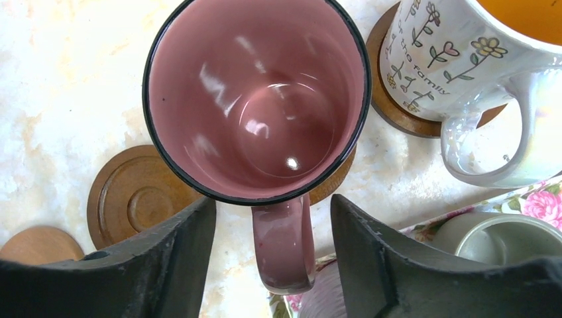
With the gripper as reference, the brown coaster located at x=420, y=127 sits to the right.
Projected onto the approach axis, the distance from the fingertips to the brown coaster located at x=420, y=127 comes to 0.072 m.
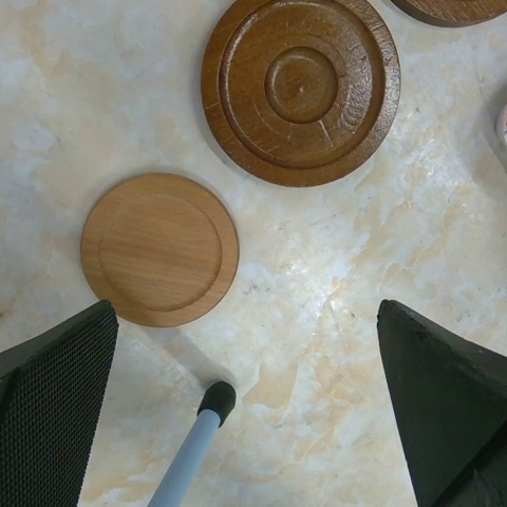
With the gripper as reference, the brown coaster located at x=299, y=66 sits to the right.
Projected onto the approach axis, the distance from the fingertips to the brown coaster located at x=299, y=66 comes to 0.157 m.
